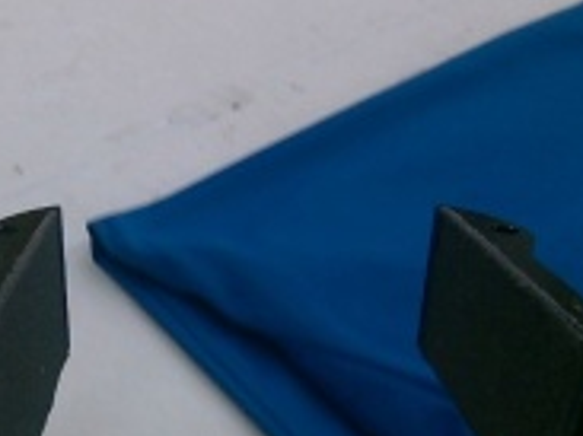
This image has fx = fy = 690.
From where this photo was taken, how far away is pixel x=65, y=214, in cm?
23.0

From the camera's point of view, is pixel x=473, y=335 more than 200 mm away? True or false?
false

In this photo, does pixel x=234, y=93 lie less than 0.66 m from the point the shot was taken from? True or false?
true

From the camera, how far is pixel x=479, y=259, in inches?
3.9

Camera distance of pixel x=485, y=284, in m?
0.097

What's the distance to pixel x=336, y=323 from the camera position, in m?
0.207

